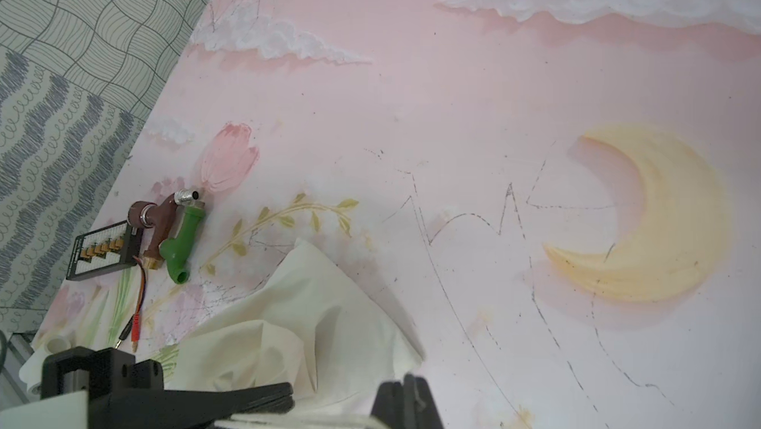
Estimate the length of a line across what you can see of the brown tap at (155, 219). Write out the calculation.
Physical size ≈ 7.0 cm
Edges: (131, 205), (170, 228)
Size in the image = √((170 − 131)² + (228 − 205)²) = 45 px
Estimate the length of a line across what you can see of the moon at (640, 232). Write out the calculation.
Physical size ≈ 14.5 cm
Edges: (616, 299), (675, 137)
Size in the image = √((675 − 616)² + (299 − 137)²) = 172 px
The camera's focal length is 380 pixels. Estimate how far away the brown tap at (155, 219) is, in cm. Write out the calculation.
Distance = focal length × physical size / size in the image = 380 × 7.0 / 45 = 59.1 cm
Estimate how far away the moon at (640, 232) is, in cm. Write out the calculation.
Distance = focal length × physical size / size in the image = 380 × 14.5 / 172 = 32.0 cm
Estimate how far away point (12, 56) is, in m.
0.574
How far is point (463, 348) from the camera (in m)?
0.355
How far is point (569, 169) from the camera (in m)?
0.370
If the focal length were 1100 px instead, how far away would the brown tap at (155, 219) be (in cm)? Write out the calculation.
Distance = focal length × physical size / size in the image = 1100 × 7.0 / 45 = 171.1 cm
